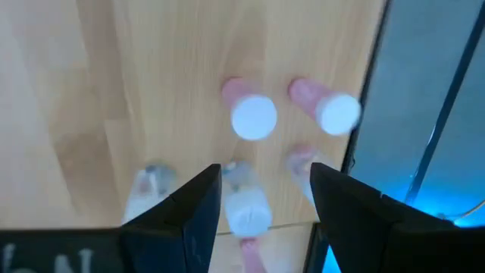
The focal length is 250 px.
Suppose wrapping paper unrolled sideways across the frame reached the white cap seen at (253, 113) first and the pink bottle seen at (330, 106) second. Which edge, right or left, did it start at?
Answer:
left
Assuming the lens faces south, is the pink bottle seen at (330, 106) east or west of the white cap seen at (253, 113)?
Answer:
west
